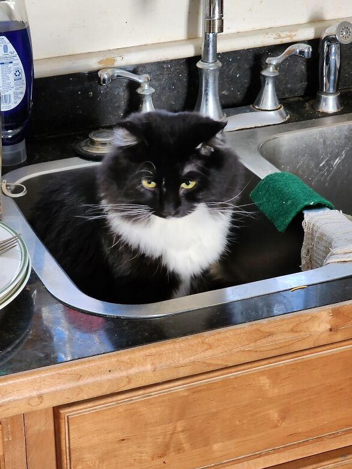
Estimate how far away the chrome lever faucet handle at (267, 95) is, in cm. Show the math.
Edge pixels: (304, 43), (231, 131)
True span: about 23.6 cm
Span in the image = sqrt((304 - 231)^2 + (131 - 43)^2) = 114 px
Focal length: about 680 px
Distance = focal length * true span / span in the image = 680 * 23.6 / 114 = 140.8 cm
